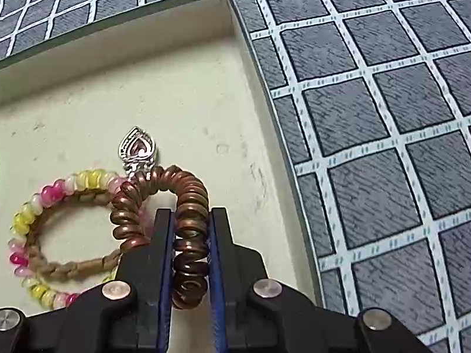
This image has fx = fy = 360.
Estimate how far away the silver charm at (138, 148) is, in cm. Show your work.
Actual size ≈ 1.9 cm
Edge pixels: (119, 157), (154, 142)
Size in pixels = sqrt((154 - 119)^2 + (157 - 142)^2) = 38 px
Distance = focal length * actual size / size in pixels = 360 * 1.9 / 38 = 18.0 cm
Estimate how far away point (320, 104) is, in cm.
16.4
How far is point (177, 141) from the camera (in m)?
0.17
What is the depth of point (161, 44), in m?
0.20
